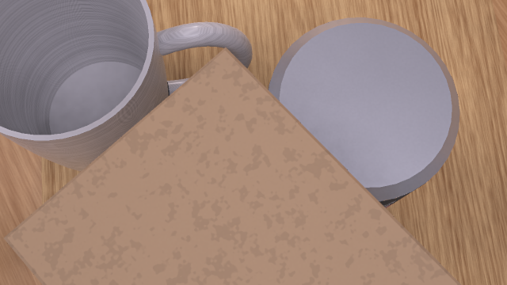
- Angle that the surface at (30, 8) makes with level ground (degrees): 88
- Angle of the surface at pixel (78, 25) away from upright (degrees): 5
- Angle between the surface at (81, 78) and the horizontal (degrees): 0
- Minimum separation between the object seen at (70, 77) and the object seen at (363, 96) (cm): 2
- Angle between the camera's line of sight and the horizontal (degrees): 76
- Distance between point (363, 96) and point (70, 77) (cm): 19
